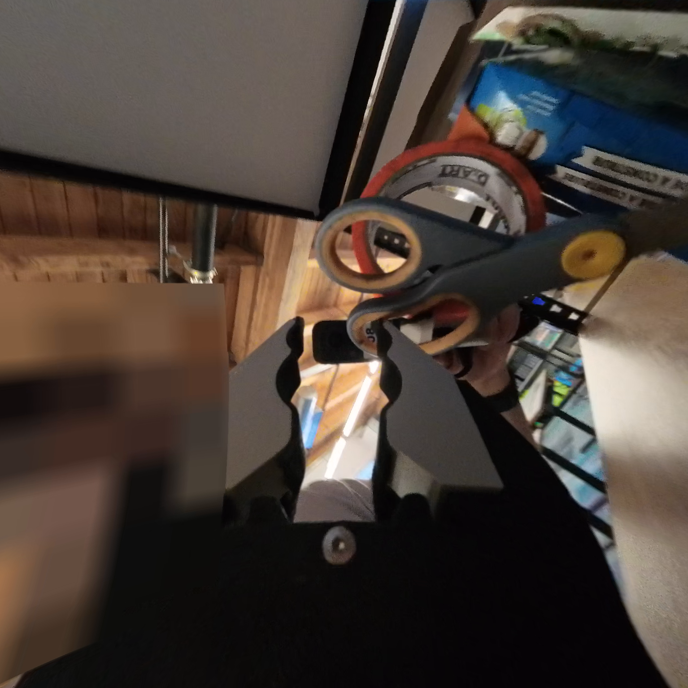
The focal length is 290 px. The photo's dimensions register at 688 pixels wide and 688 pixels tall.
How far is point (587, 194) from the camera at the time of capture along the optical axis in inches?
5.37

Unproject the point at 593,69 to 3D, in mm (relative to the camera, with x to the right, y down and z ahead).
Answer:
(111, -122, 128)

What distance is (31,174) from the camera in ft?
1.06

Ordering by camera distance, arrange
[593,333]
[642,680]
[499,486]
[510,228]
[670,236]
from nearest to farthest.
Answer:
1. [642,680]
2. [499,486]
3. [670,236]
4. [510,228]
5. [593,333]

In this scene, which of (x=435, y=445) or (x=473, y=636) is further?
(x=435, y=445)

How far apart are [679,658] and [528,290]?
11.0 cm

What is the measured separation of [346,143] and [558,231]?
675 millimetres

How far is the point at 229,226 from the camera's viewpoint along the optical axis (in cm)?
228.7

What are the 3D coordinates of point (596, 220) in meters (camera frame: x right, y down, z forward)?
(0.080, -0.039, 0.091)

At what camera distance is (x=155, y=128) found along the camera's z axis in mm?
401

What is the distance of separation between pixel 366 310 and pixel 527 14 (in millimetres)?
164

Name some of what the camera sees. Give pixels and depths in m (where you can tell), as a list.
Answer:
- orange tape roll (448, 191)
- blue box (598, 120): 0.120 m
- scissors (429, 266): 0.124 m

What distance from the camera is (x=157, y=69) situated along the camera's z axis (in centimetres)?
37.2

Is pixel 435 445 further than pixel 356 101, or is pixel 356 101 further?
pixel 356 101

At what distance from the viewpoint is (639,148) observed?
0.387 ft

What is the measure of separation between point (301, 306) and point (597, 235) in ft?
11.86

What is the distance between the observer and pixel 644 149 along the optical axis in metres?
0.12

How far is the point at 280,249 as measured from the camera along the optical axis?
2.35m
